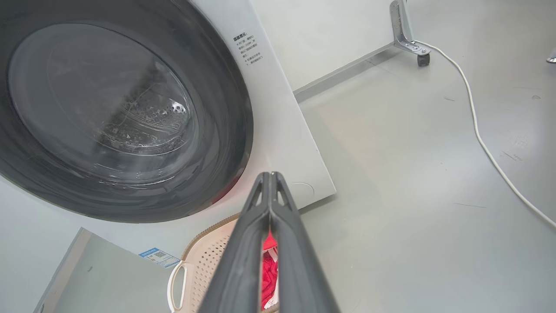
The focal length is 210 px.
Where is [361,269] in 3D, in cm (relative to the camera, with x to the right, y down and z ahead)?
(18.3, 21.0, 47.0)

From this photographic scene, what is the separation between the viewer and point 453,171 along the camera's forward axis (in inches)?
20.05

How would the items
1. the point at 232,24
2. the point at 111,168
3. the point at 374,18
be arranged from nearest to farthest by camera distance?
the point at 232,24 → the point at 111,168 → the point at 374,18

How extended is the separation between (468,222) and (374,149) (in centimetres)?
31.7

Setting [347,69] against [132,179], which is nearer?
[132,179]

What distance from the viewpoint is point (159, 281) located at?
0.73 metres

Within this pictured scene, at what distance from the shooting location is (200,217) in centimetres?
55.6

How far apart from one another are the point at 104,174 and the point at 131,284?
56.3 centimetres

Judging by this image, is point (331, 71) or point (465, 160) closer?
point (465, 160)

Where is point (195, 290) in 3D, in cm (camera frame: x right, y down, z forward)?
(-19.9, 28.0, 51.0)

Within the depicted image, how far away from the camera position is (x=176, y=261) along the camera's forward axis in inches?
26.32

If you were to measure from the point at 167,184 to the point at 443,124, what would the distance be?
75.8cm

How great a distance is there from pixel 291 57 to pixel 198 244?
2.655 feet

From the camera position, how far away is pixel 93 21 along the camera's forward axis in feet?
0.93

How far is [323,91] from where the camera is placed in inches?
41.73

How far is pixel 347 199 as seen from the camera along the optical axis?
0.60 meters

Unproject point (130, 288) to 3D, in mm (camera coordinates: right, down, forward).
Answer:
(-554, 429, 783)

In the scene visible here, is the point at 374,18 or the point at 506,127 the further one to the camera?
the point at 374,18

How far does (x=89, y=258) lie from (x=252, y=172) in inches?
45.62

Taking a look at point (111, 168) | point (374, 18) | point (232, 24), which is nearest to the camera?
point (232, 24)

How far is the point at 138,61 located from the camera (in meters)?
0.35

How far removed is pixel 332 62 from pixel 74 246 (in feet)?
5.28

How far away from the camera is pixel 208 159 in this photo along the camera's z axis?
438 mm
